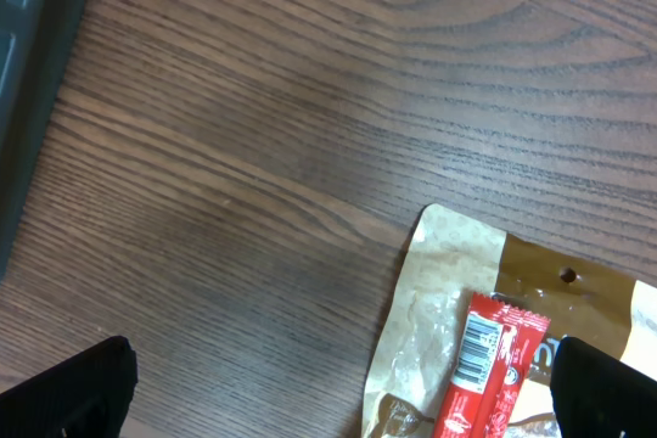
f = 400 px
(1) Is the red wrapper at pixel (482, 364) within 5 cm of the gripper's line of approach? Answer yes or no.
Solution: No
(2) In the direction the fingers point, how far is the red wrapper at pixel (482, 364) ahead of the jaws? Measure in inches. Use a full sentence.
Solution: The forward offset of the red wrapper at pixel (482, 364) from the gripper's fingertips along the approach axis is 2.2 in.
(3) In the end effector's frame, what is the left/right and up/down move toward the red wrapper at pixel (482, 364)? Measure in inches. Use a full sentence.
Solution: Aligning the claw with the red wrapper at pixel (482, 364) in gripper coordinates takes 2.5 in right and 2.4 in down.
